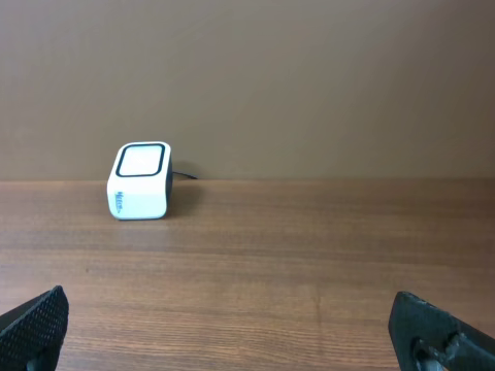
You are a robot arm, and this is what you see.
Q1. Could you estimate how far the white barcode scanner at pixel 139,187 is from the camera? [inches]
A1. 19.8 in

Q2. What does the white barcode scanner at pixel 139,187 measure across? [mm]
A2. 96 mm

